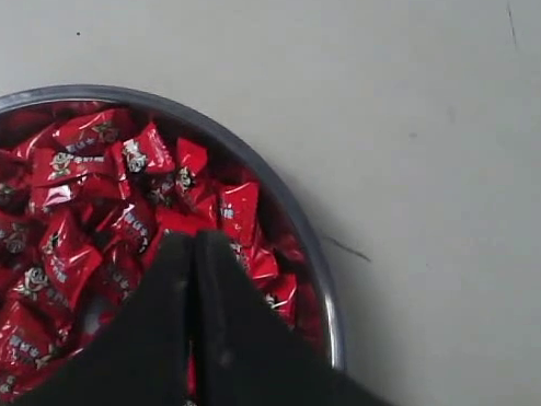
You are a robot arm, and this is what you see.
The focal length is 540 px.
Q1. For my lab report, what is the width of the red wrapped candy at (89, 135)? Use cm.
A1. approximately 1.9 cm

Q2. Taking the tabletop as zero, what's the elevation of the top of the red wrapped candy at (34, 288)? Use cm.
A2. approximately 2.6 cm

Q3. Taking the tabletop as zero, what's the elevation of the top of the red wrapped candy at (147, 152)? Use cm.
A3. approximately 3.4 cm

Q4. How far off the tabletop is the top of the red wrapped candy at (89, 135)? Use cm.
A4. approximately 3.6 cm

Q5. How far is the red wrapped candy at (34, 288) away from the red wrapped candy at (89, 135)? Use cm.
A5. approximately 7.5 cm

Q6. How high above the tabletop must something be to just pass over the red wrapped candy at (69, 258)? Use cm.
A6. approximately 3.4 cm

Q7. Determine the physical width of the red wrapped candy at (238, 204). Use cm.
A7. approximately 1.7 cm

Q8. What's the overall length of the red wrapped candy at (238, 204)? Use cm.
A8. approximately 2.7 cm

